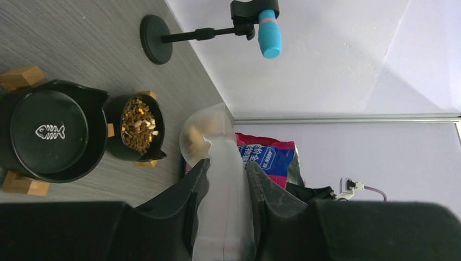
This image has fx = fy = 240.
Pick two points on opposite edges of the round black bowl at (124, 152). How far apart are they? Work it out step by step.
Actual span ≈ 12.4 cm
Edges: (133, 95), (137, 161)
Apparent span = √((137 - 133)² + (161 - 95)²) = 66 px
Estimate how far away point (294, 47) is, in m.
0.733
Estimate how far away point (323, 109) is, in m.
1.049
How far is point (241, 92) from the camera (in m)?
0.996
